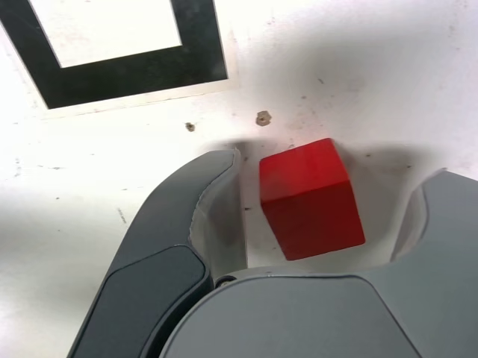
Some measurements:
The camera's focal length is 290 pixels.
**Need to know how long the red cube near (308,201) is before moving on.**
54 mm

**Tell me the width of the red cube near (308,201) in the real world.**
37 mm

